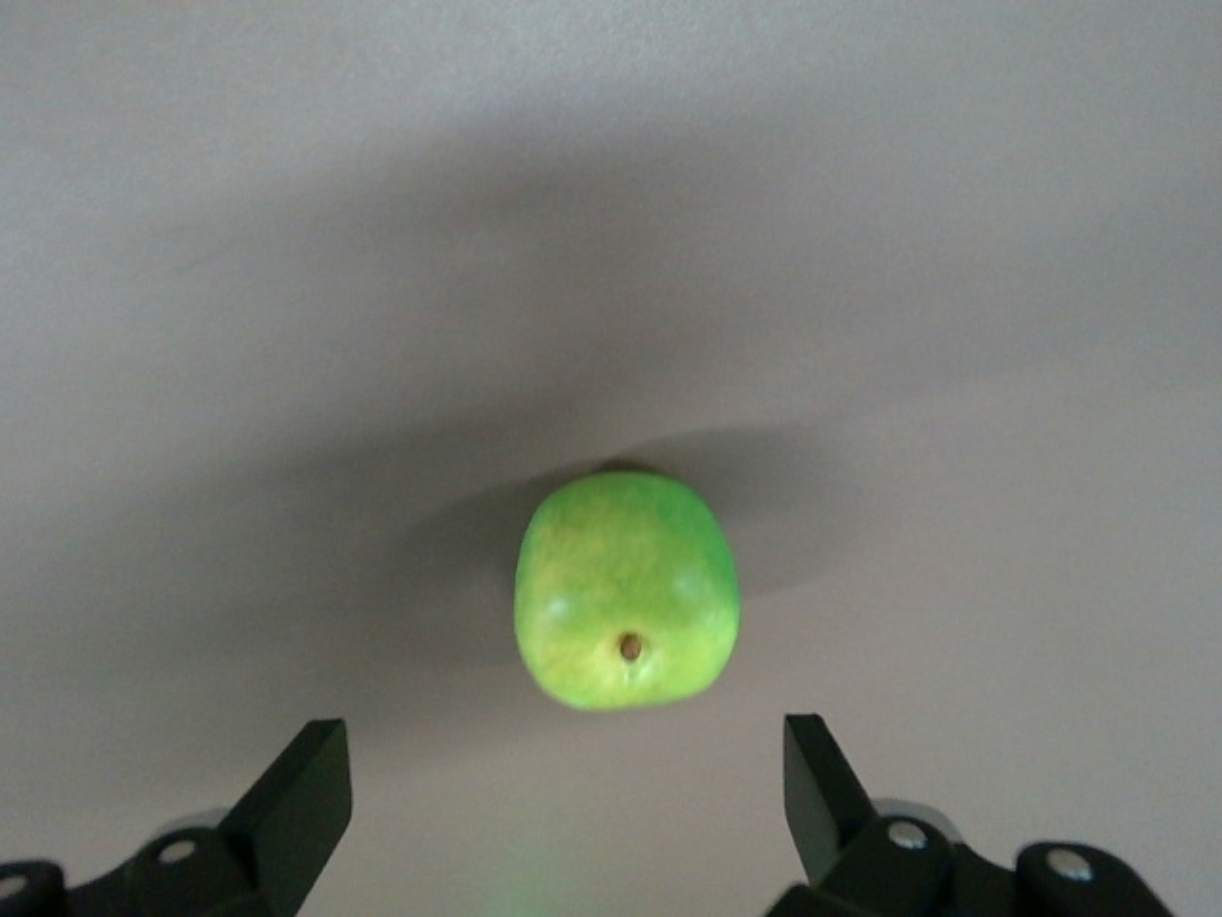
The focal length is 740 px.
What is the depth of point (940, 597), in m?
0.317
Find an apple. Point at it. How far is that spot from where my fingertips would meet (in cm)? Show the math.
Where the fingertips would meet: at (566, 730), depth ≈ 16.4 cm
Apple: at (625, 593), depth ≈ 23.3 cm
Forward = object depth − fingertip depth = 23.3 − 16.4 = 6.9 cm
Right of the fingertips ≈ 1.4 cm
Down from the fingertips ≈ -1.8 cm
Total distance = √(forward² + right² + down²) = √(6.9² + 1.4² + (-1.8)²) = 7.3 cm
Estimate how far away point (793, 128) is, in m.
0.227
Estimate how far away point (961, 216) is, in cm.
24.1
